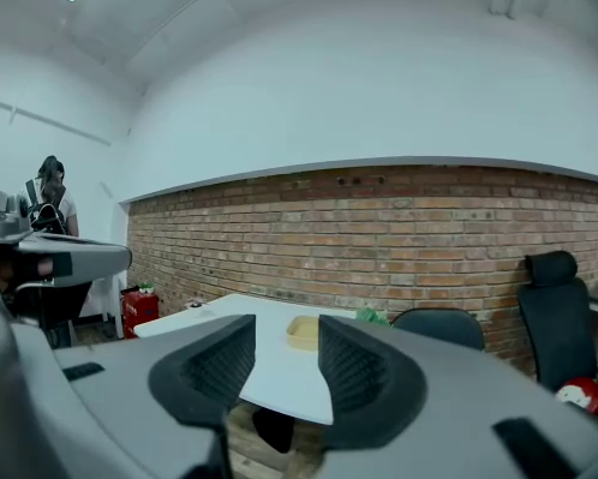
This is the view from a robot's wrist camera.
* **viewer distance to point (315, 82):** 0.736 metres
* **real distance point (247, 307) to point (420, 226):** 0.865 metres
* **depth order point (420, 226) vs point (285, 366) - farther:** Point (420, 226)
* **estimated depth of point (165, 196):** 1.303 metres
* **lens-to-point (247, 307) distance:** 0.805 metres
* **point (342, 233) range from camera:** 0.838 metres
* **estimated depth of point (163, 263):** 1.271 metres
